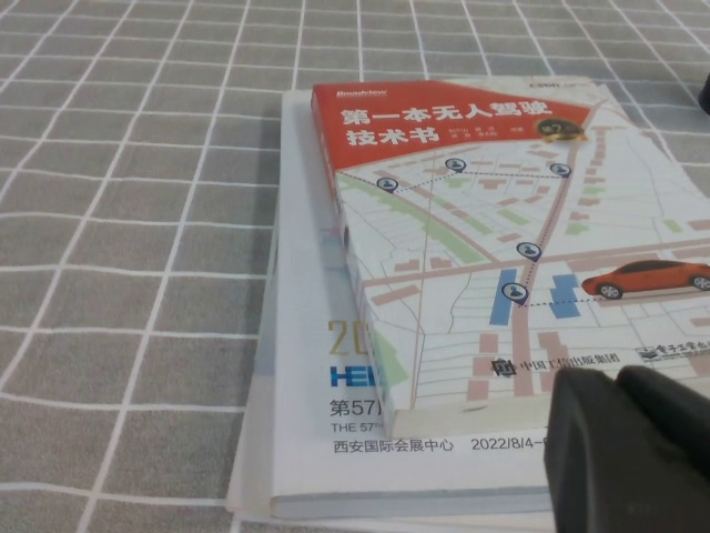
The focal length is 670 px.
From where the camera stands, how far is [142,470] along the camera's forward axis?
24.2cm

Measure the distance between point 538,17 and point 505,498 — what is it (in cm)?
49.6

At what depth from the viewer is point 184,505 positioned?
0.232 m

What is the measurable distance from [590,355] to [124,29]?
1.508 ft

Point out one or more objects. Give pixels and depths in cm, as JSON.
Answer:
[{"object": "map-covered book", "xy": [488, 221], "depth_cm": 30.2}]

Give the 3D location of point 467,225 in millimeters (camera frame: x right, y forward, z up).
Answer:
(53, 299, 22)

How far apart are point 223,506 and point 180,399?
52 millimetres

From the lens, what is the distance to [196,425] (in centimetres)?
25.7

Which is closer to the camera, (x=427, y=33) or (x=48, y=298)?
(x=48, y=298)

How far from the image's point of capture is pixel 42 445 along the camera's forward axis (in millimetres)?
249

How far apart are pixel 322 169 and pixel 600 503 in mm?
304

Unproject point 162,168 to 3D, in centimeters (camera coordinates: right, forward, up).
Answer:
(-10.8, 39.2, 6.2)

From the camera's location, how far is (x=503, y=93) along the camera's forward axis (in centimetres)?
39.7

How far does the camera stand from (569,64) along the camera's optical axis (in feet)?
1.721

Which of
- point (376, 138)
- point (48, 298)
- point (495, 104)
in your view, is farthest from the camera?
point (495, 104)

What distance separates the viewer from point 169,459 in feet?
0.808

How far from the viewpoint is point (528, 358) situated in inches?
9.45

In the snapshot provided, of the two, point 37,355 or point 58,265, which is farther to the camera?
point 58,265
